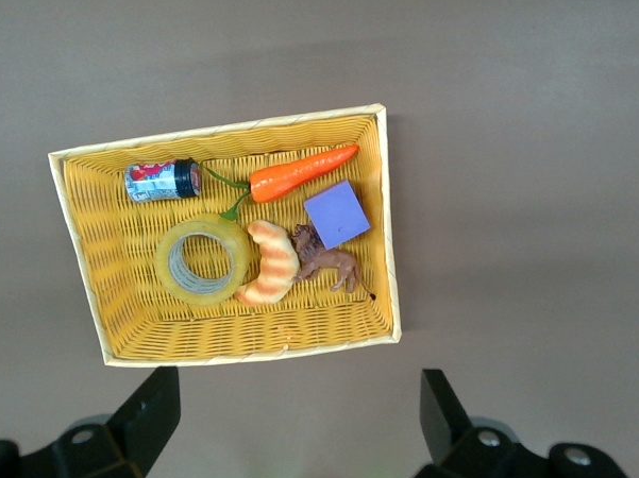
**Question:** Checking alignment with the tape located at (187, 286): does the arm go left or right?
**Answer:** left

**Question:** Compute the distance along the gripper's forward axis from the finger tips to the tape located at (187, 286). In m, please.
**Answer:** 0.360

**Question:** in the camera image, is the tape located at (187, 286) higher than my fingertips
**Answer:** yes

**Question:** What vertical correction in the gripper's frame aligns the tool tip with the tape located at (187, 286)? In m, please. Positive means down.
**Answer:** 0.056

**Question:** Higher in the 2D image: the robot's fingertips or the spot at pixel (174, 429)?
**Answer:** the robot's fingertips

